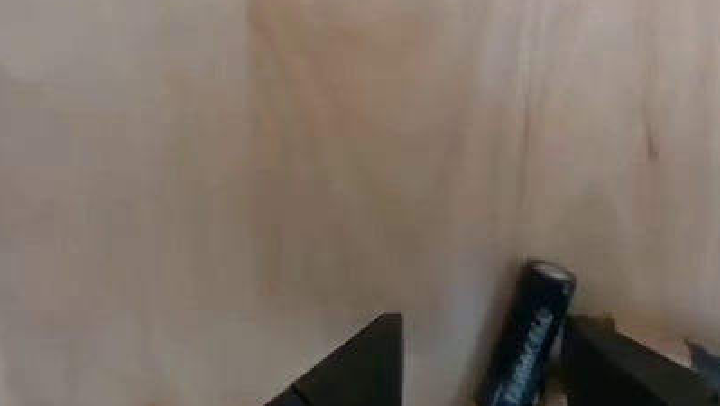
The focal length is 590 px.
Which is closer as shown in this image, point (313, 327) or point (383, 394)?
point (383, 394)

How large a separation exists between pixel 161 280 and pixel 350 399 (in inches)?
2.13

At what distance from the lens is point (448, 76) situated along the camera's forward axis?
0.098 meters

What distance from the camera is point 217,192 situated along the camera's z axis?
0.345 ft

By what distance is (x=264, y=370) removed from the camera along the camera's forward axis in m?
0.115

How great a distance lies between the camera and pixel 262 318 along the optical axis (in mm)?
112

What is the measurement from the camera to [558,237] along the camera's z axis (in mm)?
105

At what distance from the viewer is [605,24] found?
9.5cm

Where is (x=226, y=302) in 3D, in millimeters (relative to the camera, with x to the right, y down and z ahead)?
(-24, 19, 111)

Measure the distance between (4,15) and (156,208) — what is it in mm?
36

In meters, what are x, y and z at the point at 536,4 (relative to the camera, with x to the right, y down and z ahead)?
(0.029, -0.032, 0.094)

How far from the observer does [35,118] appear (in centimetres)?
10.3

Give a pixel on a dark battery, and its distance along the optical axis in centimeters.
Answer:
(515, 365), 10.3 centimeters

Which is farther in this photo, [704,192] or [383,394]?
[704,192]

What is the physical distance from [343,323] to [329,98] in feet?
0.138

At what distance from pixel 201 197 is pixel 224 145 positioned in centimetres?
1.0

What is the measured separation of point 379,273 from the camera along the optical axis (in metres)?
0.109
